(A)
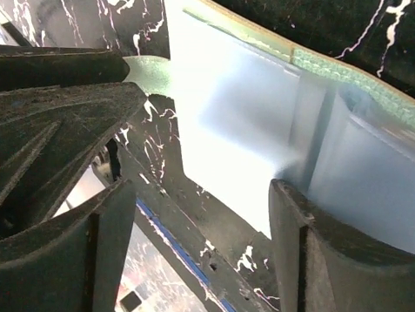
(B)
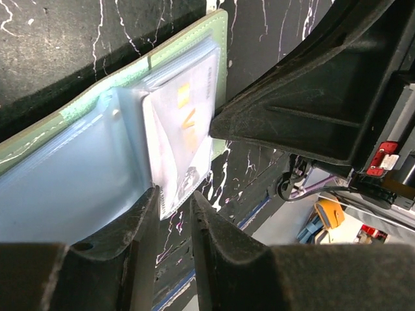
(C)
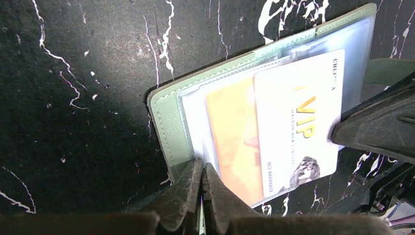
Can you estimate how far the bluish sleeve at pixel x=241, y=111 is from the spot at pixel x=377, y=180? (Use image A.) Approximately 5.4 cm
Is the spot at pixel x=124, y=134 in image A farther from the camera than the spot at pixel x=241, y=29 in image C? Yes
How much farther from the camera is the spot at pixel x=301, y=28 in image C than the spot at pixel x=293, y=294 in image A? 5.3 cm
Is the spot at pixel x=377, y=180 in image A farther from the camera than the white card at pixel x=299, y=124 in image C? No
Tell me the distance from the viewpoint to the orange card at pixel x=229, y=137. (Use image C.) Approximately 14.6 cm
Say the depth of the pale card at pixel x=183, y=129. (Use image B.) Approximately 15.2 cm
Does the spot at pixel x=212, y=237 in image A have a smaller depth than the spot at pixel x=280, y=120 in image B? No
